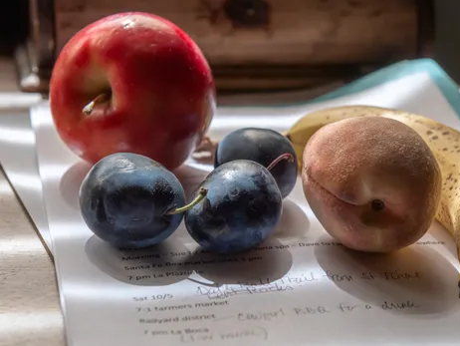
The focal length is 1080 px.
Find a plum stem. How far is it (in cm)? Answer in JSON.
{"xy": [192, 202], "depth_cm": 45.8}
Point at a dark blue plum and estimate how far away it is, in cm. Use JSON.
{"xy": [130, 200], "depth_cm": 45.2}
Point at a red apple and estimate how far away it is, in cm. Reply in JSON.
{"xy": [131, 90], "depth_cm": 51.8}
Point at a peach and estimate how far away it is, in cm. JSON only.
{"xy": [371, 182], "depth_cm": 46.0}
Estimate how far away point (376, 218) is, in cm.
46.7
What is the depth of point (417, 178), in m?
0.463
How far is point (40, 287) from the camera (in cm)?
44.3
